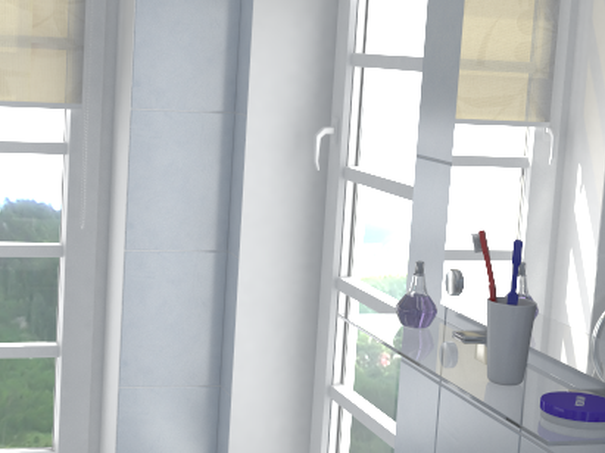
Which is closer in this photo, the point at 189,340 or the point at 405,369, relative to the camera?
the point at 405,369

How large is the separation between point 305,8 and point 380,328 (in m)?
1.33

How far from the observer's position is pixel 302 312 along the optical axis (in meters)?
3.11

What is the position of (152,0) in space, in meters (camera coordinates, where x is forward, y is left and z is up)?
(2.99, 0.35, 0.52)

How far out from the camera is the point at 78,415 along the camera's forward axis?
3269 mm

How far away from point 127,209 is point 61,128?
30 cm

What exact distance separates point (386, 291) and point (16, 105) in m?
1.02

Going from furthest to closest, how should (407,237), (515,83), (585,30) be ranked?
(407,237) → (515,83) → (585,30)

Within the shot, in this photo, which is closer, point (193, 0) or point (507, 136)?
point (507, 136)

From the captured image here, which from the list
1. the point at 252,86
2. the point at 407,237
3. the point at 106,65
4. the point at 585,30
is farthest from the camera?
the point at 106,65

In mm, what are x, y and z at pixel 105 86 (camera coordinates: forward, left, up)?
(3189, 486, 346)

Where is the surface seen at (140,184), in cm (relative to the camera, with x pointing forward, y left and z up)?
(304, 38, 10)

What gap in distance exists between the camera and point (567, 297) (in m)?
1.64

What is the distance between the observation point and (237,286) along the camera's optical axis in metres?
3.05

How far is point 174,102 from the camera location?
304 centimetres

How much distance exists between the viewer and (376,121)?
9.22 ft

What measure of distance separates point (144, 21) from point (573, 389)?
170 centimetres

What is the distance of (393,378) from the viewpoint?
2701 millimetres

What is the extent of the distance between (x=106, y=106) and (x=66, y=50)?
18cm

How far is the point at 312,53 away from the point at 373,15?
236 mm

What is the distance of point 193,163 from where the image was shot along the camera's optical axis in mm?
3074

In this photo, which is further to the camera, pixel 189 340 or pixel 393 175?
pixel 189 340

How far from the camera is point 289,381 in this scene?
3.13 m
